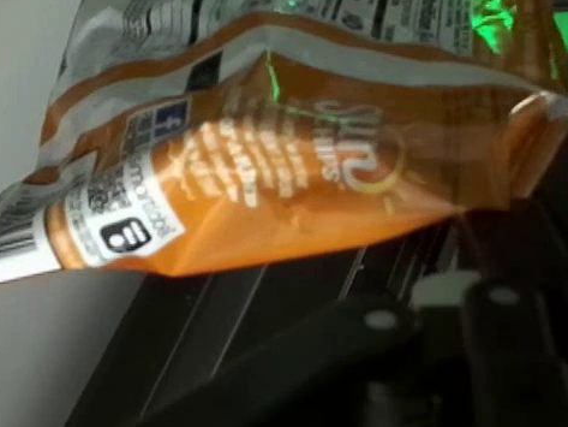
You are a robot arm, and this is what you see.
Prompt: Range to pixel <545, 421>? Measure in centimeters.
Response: around 9.3cm

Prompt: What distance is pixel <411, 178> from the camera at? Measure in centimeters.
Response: around 14.5cm

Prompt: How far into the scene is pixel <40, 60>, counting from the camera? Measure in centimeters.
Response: around 28.4cm

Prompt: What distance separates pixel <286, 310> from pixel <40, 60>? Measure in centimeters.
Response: around 14.1cm

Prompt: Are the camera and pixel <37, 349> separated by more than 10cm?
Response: yes

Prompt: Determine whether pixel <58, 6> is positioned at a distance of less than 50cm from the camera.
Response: yes

